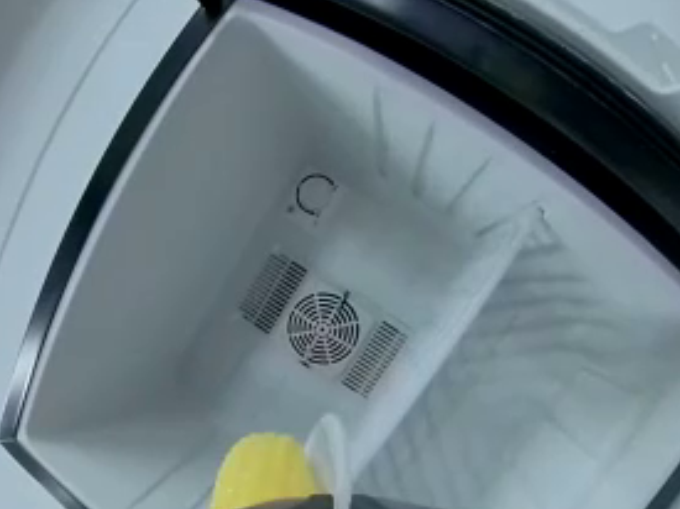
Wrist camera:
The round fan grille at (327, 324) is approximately 80 millimetres in width.
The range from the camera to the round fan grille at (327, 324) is 409 millimetres.
